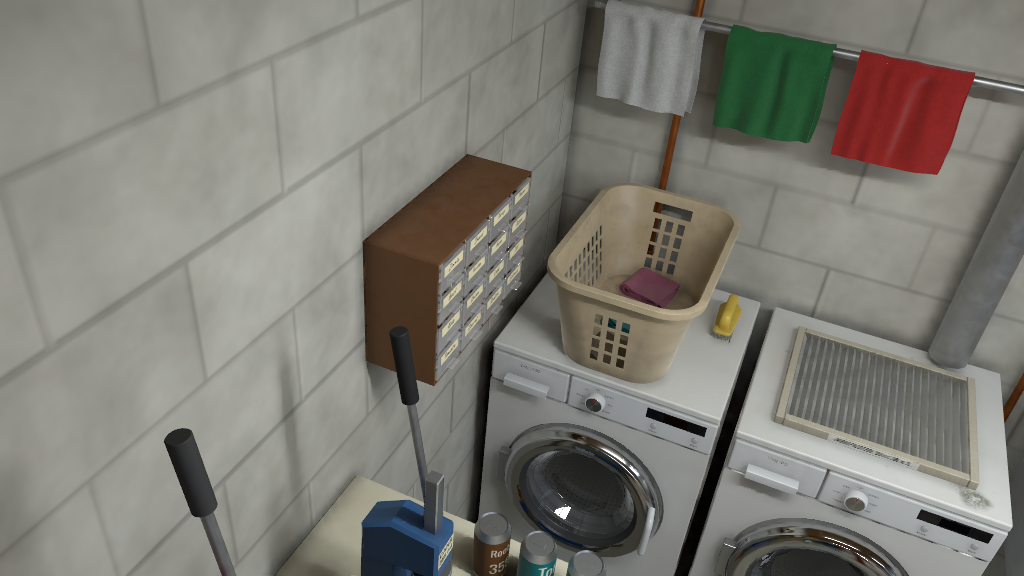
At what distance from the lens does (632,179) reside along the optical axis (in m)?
2.402

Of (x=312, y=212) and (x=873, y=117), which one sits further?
(x=873, y=117)

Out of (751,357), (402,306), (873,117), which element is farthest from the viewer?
(751,357)

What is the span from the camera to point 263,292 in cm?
120.6

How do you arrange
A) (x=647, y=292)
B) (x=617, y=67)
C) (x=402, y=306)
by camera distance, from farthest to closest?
(x=647, y=292)
(x=617, y=67)
(x=402, y=306)

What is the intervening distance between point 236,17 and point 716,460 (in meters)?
2.272

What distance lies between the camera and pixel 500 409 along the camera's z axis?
2.265 m

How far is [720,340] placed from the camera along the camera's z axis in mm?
2227

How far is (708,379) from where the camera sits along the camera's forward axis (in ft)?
6.856

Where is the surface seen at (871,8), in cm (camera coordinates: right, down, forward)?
(83.7, -65.1, 192.8)

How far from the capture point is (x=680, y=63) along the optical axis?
6.601 ft

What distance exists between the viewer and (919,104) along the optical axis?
1.846 meters

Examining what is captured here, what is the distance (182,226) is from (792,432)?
1.484 meters

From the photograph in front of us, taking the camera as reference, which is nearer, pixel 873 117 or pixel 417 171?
pixel 417 171

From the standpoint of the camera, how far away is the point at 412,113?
1.469m

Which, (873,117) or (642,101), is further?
(642,101)

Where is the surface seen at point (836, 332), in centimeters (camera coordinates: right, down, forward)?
(90.1, 12.4, 230.1)

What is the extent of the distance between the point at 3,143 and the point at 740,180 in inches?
73.76

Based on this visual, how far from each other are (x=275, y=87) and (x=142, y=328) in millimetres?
353

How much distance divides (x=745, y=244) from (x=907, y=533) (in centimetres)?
86.2

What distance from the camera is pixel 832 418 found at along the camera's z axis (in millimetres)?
1988

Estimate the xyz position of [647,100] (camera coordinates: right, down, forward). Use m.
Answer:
(0.341, -0.472, 2.087)

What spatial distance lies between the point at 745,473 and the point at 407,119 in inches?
45.55
